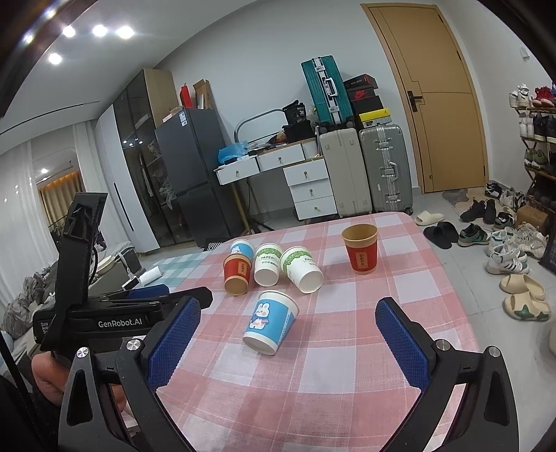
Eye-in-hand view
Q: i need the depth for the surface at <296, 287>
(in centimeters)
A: approximately 44.6 centimeters
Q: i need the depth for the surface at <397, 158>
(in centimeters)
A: approximately 140.5 centimeters
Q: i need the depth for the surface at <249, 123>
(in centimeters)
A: approximately 199.5 centimeters
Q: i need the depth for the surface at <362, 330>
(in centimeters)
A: approximately 29.4 centimeters
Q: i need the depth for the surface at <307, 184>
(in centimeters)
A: approximately 174.3 centimeters
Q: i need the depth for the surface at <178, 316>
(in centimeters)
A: approximately 9.0 centimeters
